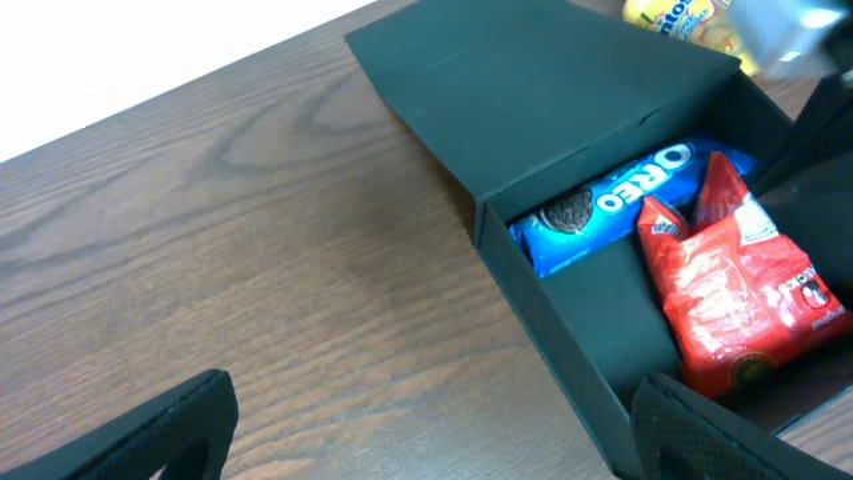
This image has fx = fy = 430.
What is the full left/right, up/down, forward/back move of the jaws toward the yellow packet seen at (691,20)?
About 20.4 cm to the right, 7.9 cm up and 30.5 cm forward.
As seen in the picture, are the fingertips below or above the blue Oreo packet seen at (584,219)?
In the picture, the fingertips are below the blue Oreo packet seen at (584,219).
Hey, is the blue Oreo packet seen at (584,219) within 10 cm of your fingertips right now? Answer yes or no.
No
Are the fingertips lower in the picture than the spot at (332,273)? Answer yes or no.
Yes.
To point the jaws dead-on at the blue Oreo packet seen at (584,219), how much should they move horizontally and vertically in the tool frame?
The in-plane displacement from the gripper axis to the blue Oreo packet seen at (584,219) amounts to 10.8 cm to the right and 4.8 cm down.
